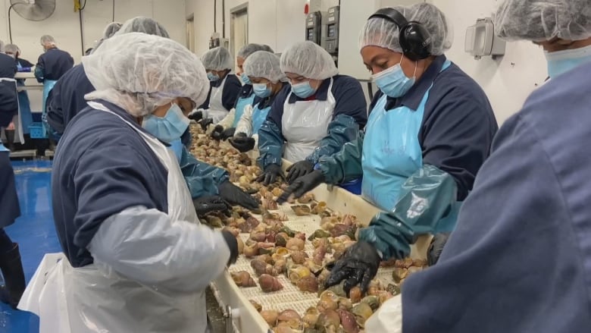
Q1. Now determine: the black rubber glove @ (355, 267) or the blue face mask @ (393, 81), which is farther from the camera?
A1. The blue face mask.

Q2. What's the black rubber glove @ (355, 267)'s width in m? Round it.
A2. About 0.1 m.

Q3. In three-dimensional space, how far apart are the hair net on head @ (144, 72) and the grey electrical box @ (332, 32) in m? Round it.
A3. About 2.1 m.

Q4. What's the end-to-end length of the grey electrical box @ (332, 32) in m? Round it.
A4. About 0.3 m.

